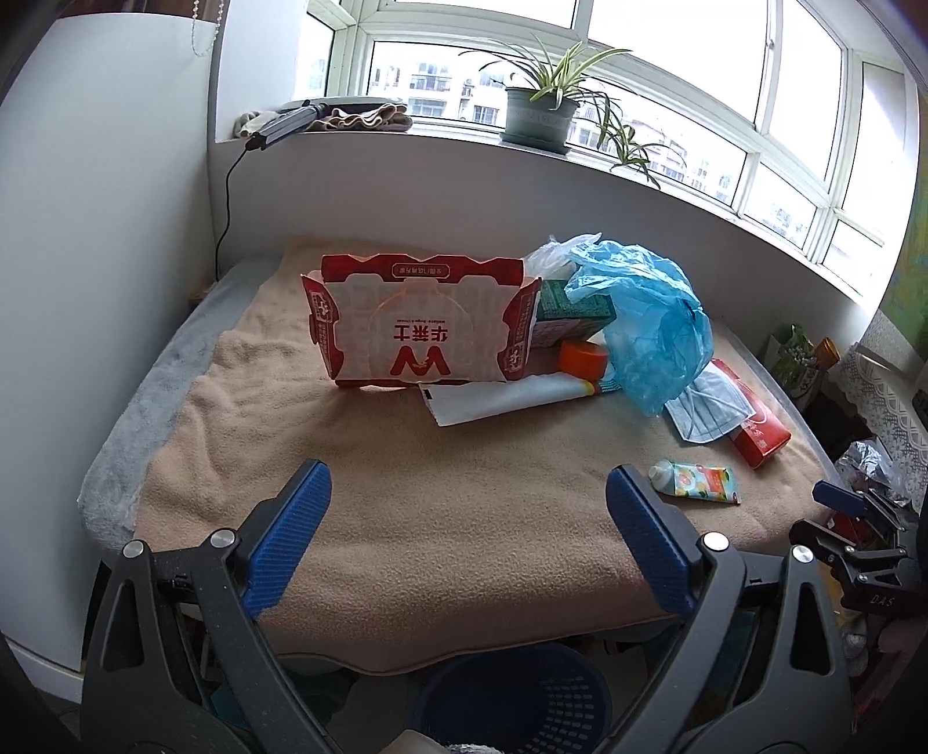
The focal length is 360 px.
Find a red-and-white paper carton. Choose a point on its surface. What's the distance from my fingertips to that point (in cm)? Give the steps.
Where the fingertips would meet: at (461, 461), depth ≈ 13.1 cm
Red-and-white paper carton: at (421, 322), depth ≈ 23.6 cm
Ahead = object depth - fingertip depth = 23.6 - 13.1 = 10.5 cm
Right of the fingertips ≈ -2.7 cm
Down from the fingertips ≈ -6.5 cm
Straight-line distance = √(ahead² + right² + down²) = √(10.5² + (-2.7)² + (-6.5)²) = 12.6 cm
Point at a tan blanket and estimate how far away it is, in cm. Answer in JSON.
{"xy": [406, 499], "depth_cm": 20.7}
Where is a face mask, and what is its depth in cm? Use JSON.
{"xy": [708, 412], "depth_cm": 28.9}
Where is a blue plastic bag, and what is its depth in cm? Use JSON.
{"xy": [650, 325], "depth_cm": 29.5}
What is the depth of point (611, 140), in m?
0.467
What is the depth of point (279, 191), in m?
0.411
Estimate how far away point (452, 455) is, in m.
0.235
